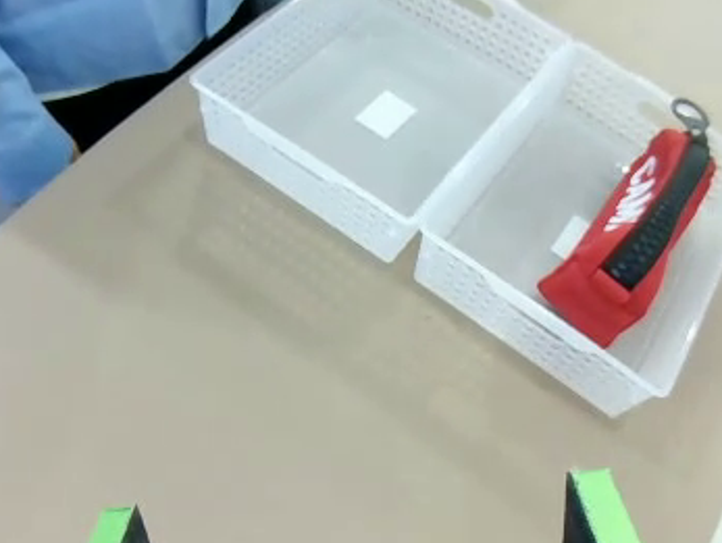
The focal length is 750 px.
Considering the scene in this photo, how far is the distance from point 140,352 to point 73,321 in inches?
2.27

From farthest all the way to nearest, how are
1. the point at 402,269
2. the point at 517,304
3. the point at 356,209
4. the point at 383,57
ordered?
the point at 383,57, the point at 402,269, the point at 356,209, the point at 517,304

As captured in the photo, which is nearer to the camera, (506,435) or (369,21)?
(506,435)

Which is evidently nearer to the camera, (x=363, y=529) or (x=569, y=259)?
(x=363, y=529)

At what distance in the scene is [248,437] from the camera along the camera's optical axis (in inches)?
20.04

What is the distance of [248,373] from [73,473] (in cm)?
14.3

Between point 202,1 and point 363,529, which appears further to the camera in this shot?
point 202,1

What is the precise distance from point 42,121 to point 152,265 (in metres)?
0.172

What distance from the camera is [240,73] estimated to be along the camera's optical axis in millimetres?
620

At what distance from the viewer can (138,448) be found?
0.491 metres

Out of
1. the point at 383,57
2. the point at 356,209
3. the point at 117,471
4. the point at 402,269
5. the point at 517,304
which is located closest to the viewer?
the point at 117,471

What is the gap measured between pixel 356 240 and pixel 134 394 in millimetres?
212

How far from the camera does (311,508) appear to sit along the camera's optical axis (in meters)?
0.490

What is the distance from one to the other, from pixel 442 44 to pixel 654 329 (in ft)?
1.155

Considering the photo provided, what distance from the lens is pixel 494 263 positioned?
615 millimetres

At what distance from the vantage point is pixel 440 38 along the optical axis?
75.0 cm

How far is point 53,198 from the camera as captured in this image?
0.580 metres

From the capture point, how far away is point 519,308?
0.519 meters

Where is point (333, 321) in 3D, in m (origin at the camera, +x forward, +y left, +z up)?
(0.566, 0.020, -0.037)

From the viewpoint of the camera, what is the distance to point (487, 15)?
0.709 m

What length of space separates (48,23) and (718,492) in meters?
0.699

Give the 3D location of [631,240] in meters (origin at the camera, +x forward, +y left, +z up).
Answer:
(0.528, -0.198, 0.023)

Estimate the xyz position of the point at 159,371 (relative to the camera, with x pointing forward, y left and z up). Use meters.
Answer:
(0.523, 0.144, -0.071)
